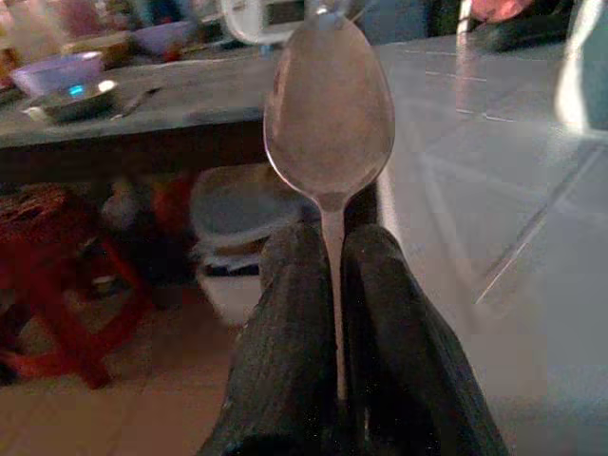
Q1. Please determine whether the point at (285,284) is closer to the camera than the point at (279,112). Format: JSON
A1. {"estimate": true}

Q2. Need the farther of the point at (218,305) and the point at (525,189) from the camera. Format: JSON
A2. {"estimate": "point at (218,305)"}

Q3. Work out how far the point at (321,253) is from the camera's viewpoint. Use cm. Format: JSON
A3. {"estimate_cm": 8.3}

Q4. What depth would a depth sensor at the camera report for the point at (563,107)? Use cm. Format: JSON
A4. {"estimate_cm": 33.8}

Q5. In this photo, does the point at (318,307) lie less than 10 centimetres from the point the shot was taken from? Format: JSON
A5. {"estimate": true}

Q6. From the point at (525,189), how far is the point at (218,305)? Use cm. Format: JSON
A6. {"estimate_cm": 93.2}

